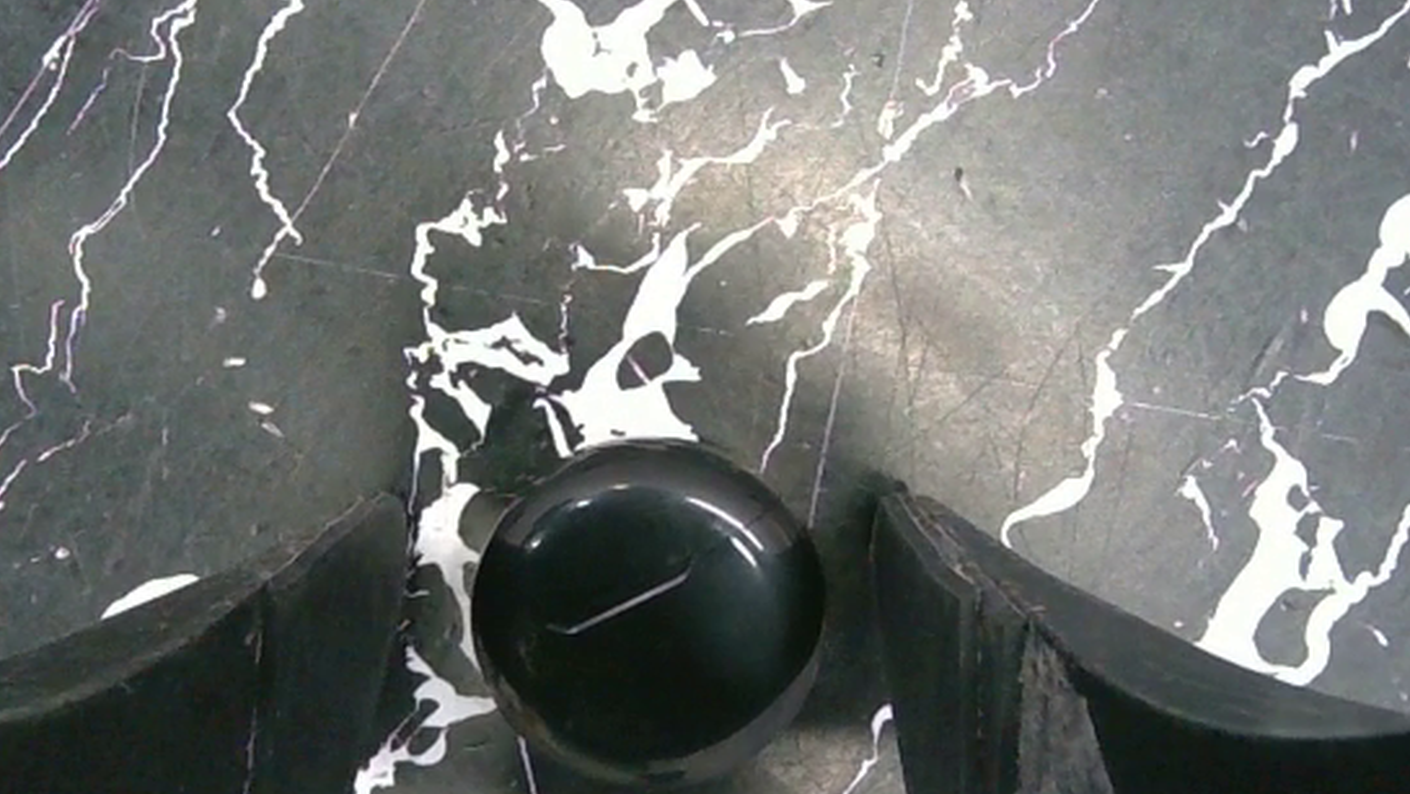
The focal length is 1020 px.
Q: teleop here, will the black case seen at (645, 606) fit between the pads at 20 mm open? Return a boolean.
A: false
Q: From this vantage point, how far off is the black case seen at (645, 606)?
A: approx. 127 mm
